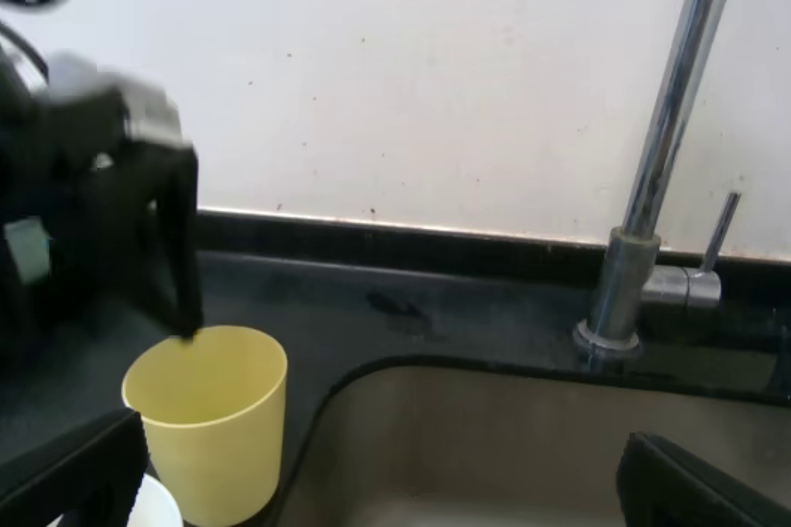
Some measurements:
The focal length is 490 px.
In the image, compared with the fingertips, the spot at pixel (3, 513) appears lower.
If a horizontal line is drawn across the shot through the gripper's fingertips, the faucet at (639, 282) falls above it.
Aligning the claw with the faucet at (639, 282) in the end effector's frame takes 7.6 inches right and 4.2 inches down.
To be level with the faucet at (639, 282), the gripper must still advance 10.3 inches.
